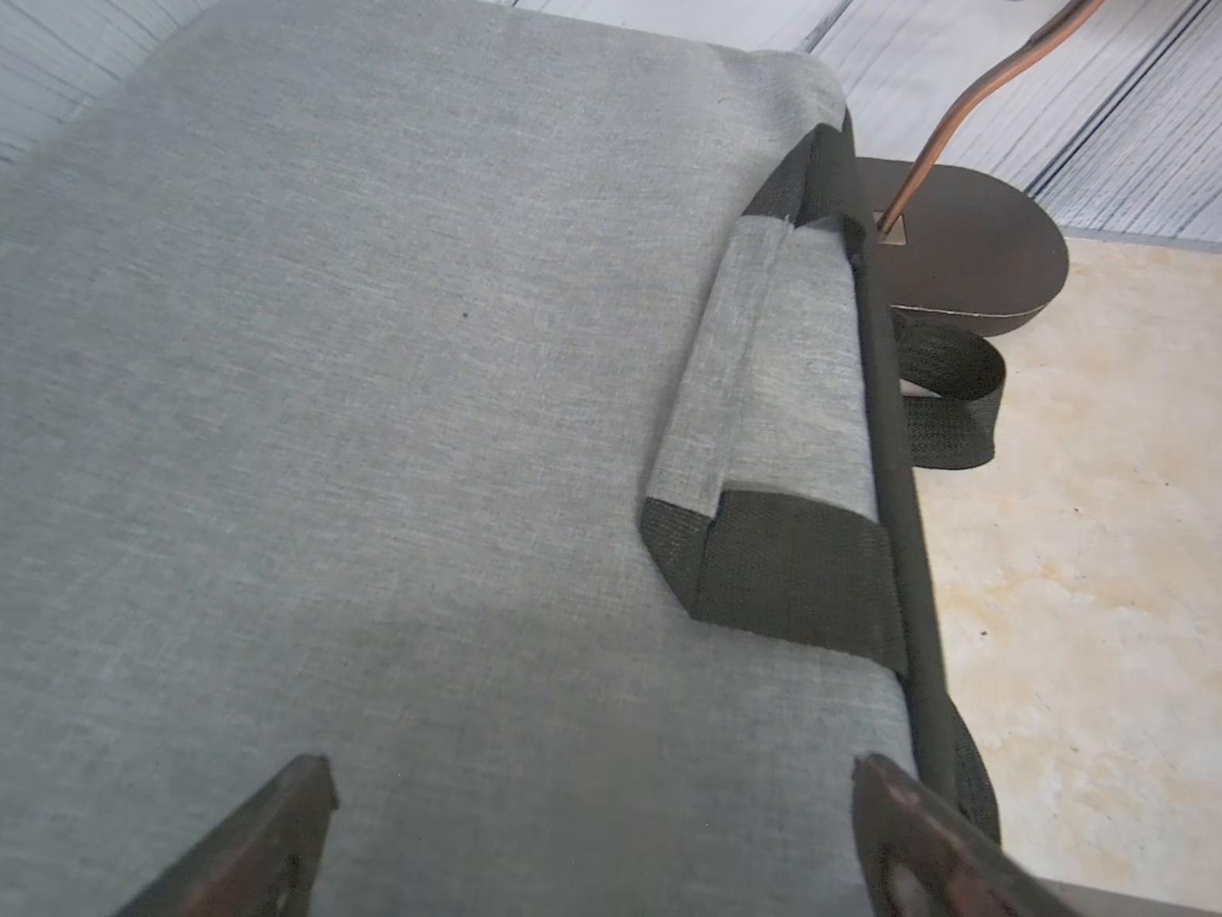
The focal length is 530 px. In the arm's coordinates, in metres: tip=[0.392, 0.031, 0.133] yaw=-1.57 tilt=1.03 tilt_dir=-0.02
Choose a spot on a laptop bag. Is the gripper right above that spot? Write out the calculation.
Laptop bag: pixel (290, 385)
Where the gripper would land: (564, 774)
Error right in the image ≈ -0.081 m
Error up in the image ≈ 0.092 m
Image right, in the arm's axes = (cos(yaw), sin(yaw)) = (cos(-1.57), sin(-1.57)) = (0.001, -1.000)
Image up, in the arm's axes = (-sin(yaw), cos(yaw)) = (1.000, 0.001)
Move = error right × image right + error up × image up = -0.081 × (0.001, -1.000) + 0.092 × (1.000, 0.001) = (0.092, 0.081) m
Goal = tip + move = (0.392, 0.031) + (0.092, 0.081) = (0.484, 0.112) m
Length of the move = √(0.092² + 0.081²) = 0.123 m
Lined up (within 0.02 m)? 0.123 ≥ 0.02, so no
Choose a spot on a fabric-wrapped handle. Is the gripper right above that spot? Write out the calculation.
Fabric-wrapped handle: pixel (773, 365)
Where the gripper would land: (564, 774)
Error right in the image ≈ 0.064 m
Error up in the image ≈ 0.102 m
Image right, in the arm's axes = (cos(yaw), sin(yaw)) = (cos(-1.57), sin(-1.57)) = (0.001, -1.000)
Image up, in the arm's axes = (-sin(yaw), cos(yaw)) = (1.000, 0.001)
Move = error right × image right + error up × image up = 0.064 × (0.001, -1.000) + 0.102 × (1.000, 0.001) = (0.102, -0.064) m
Goal = tip + move = (0.392, 0.031) + (0.102, -0.064) = (0.494, -0.033) m
Length of the move = √(0.102² + (-0.064)²) = 0.120 m
Lined up (within 0.02 m)? 0.120 ≥ 0.02, so no
